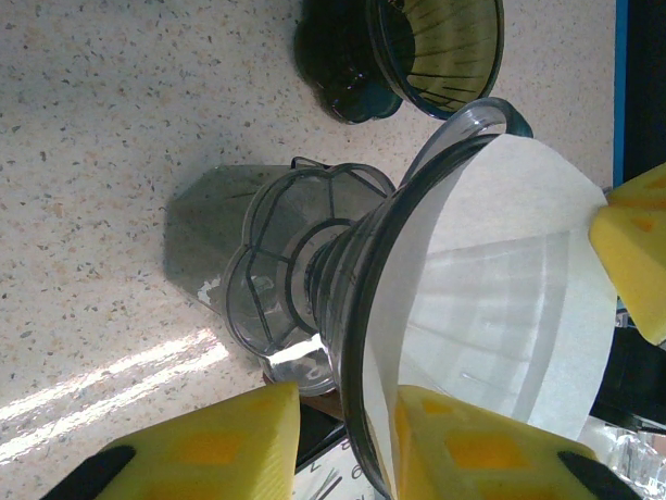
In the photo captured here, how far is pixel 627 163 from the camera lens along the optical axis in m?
0.619

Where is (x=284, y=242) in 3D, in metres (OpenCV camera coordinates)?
(-0.018, -0.003, 0.157)

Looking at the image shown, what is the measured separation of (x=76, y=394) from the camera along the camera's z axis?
0.693 feet

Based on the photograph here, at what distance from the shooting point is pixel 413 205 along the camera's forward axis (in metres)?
0.090

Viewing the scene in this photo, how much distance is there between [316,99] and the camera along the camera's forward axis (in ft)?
0.906

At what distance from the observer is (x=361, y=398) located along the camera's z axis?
0.285ft

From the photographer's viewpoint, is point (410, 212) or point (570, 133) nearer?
point (410, 212)

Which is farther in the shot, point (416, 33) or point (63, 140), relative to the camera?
point (416, 33)

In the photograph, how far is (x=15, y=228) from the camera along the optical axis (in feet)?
0.620

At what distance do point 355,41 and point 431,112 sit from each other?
7.3 cm

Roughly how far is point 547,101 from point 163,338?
44.7 centimetres

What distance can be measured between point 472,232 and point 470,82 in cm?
16.0

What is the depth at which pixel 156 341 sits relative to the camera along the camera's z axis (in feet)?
0.763

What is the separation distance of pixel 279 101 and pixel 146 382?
18.0 cm

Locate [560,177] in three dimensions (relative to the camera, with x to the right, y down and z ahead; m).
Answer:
(0.061, -0.020, 0.113)

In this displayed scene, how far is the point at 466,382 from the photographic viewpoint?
0.146 meters

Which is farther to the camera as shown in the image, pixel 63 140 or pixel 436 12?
pixel 436 12
